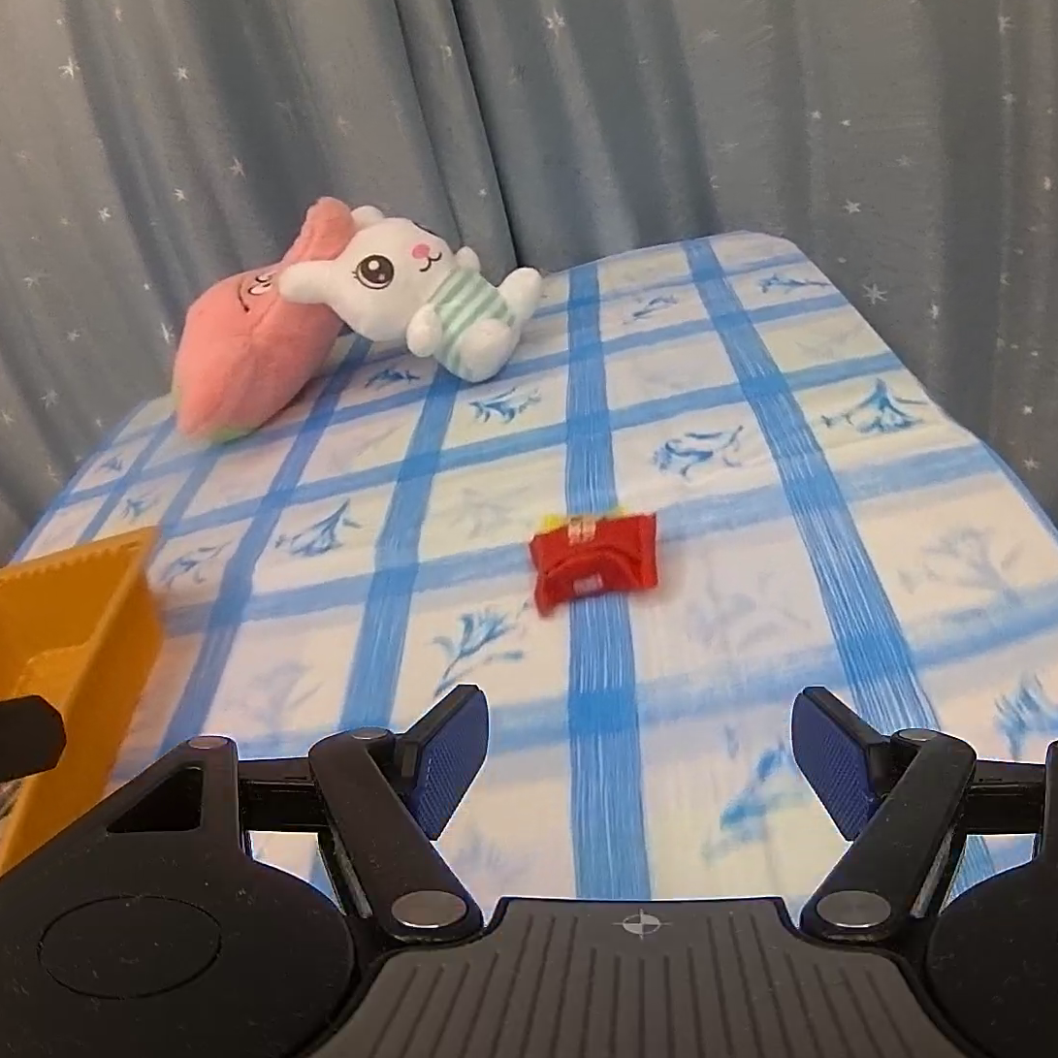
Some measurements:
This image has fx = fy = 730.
the red snack packet long side	6 centimeters.
the red snack packet aperture needed	4 centimeters.
deeper object, the blue-checked tablecloth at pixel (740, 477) vs the red snack packet	The blue-checked tablecloth.
